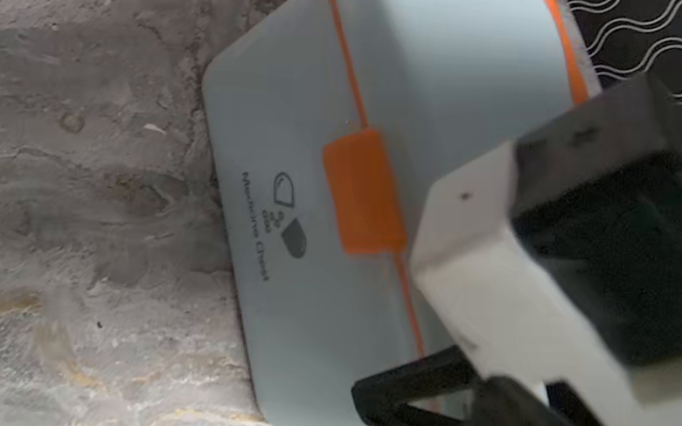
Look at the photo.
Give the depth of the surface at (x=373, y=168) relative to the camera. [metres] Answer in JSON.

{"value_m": 0.260}

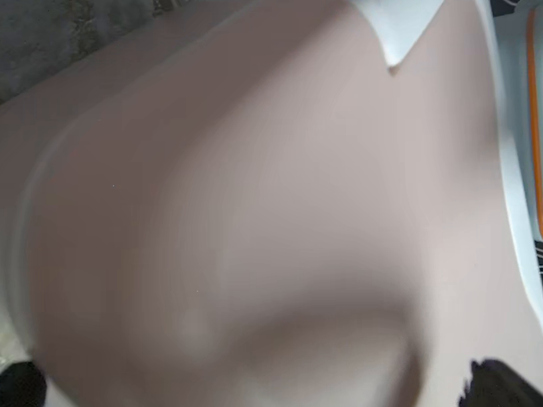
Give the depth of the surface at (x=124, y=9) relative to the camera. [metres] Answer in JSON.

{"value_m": 0.207}

